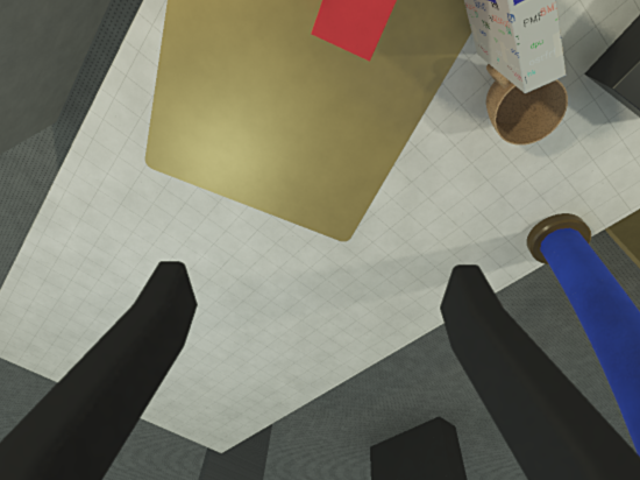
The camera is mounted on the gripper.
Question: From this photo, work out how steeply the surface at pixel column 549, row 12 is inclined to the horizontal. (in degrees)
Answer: 0

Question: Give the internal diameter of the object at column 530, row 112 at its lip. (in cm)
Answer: 7.7

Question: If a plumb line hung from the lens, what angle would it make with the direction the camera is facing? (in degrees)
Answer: 36

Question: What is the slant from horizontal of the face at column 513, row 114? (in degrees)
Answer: 1

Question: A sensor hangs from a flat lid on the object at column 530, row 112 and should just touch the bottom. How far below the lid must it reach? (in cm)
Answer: 5.7

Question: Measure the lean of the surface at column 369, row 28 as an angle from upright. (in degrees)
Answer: 90

